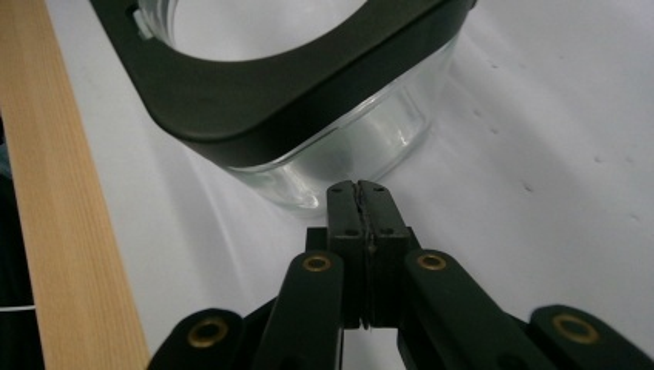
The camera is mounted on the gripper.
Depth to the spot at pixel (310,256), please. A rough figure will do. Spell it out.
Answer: seven centimetres
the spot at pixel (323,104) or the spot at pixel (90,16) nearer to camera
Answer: the spot at pixel (323,104)
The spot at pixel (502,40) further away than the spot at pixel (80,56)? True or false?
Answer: false
